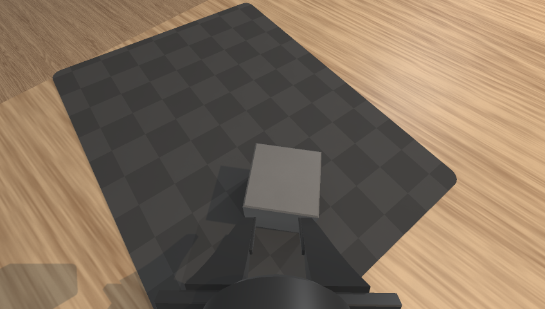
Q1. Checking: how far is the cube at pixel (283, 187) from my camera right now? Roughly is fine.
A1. Approx. 20cm

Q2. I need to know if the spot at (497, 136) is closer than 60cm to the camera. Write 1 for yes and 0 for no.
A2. 1

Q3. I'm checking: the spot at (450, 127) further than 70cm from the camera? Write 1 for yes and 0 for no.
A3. 0

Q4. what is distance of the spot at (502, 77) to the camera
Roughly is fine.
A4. Approx. 37cm

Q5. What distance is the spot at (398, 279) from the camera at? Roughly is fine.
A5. Approx. 22cm

